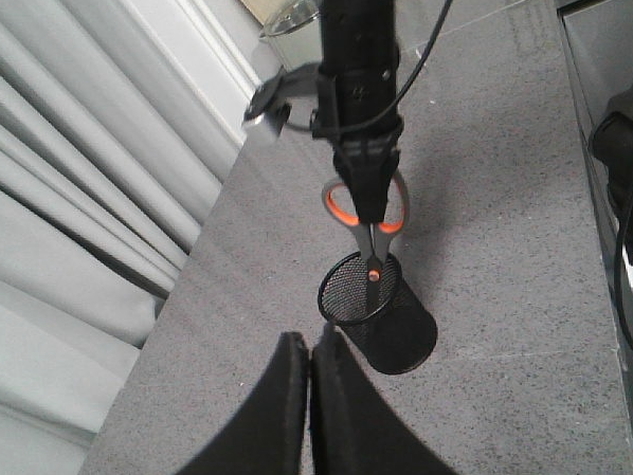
(1) Determine whether pixel [457, 461] is positioned at a distance of less than 26 in from the camera. Reply YES or NO.
Solution: YES
(2) Going by depth from the camera, is pixel [413, 316] the nearer one relative to pixel [181, 437]? Reply YES or NO.
Solution: YES
(3) what is distance of pixel [247, 147] to the camera
Answer in inches. No need to be exact. Leave out the unit.
Solution: 43
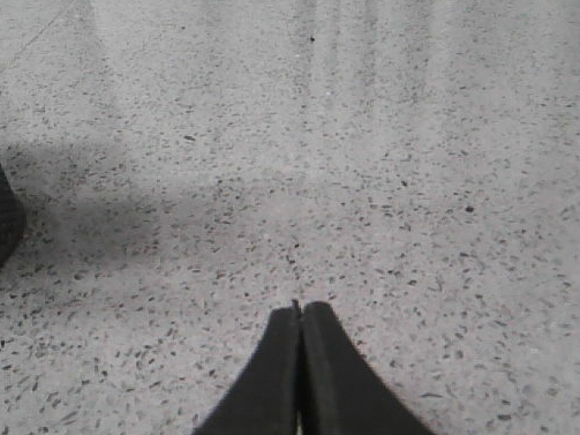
(4) Determine whether pixel [147, 254] is positioned at a distance of less than 10 in from the camera. Reply YES or NO.
Solution: YES
(5) Going by depth from the camera, is pixel [24, 315] the nearer one relative to pixel [525, 5]? Reply YES or NO.
Solution: YES
(6) what is distance of pixel [228, 110] to the camera
Answer in inches. No need to be exact. Leave out the unit.
Solution: 11
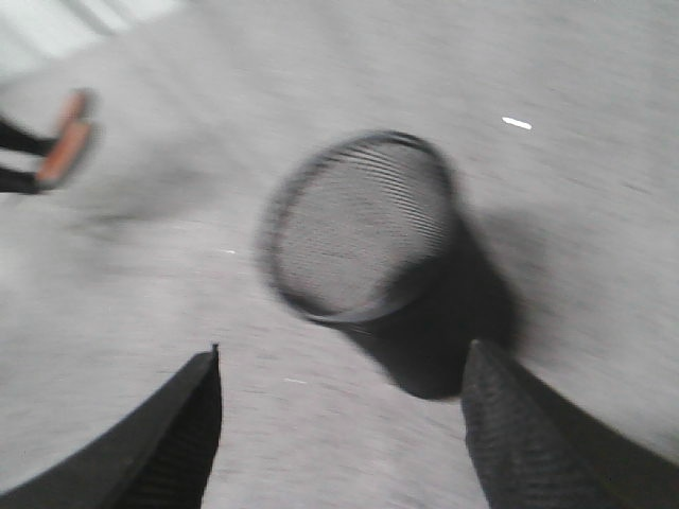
(7) Determine whether pixel [541, 334] is positioned at a distance of less than 5 in from the camera. Reply YES or NO.
Solution: NO
(8) Going by depth from the camera, is pixel [142, 153] the nearer one relative to pixel [429, 444]? Reply YES or NO.
Solution: NO
(9) what is distance of pixel [175, 173] to the camera
Answer in inches. No need to be exact. Leave out the unit.
Solution: 20
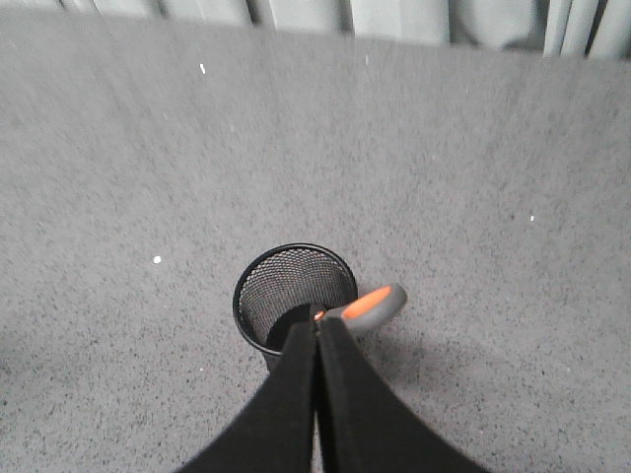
(10) Determine whether pixel [439, 457] is positioned at a distance of less than 1 in from the camera. Reply YES or NO.
Solution: NO
(11) Going by depth from the camera, is pixel [338, 388] the nearer one relative to pixel [52, 194]? Reply YES or NO.
Solution: YES
(12) what is distance of pixel [79, 144] to the camera
Answer in inches. No need to be exact. Leave out the unit.
Solution: 24
